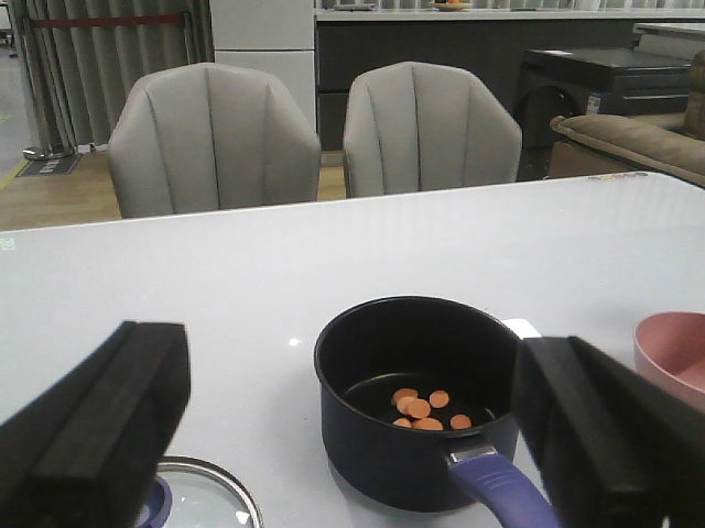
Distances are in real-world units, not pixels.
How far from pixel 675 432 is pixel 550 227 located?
832 millimetres

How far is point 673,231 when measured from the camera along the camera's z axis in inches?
33.58

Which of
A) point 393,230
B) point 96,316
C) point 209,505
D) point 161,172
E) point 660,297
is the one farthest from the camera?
point 161,172

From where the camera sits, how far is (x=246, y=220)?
0.872 meters

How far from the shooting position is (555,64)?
87.61 inches

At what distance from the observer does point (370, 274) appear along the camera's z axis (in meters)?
0.715

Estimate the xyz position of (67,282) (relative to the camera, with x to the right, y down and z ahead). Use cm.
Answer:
(-36.2, 5.4, 69.0)

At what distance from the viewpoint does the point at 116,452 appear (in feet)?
0.247

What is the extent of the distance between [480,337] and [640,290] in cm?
33.5

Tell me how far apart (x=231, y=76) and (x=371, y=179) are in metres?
0.429

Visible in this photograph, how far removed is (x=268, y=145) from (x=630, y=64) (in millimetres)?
1470

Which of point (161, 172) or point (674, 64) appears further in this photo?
point (674, 64)

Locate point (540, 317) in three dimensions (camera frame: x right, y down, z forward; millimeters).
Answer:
(216, 90, 628)

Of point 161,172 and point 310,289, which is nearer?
point 310,289

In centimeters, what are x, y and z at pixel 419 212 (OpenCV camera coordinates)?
(11.1, -4.5, 90.8)

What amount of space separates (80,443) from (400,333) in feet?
1.446

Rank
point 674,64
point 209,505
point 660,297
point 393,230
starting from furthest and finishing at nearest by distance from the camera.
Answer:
point 674,64
point 393,230
point 660,297
point 209,505

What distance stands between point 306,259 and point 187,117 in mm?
721

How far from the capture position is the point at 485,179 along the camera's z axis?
143.5 cm

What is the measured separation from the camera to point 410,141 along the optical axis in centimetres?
144.0

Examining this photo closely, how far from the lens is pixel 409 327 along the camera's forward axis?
19.69 inches

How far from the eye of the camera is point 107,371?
90 mm

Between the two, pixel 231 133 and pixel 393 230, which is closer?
pixel 393 230
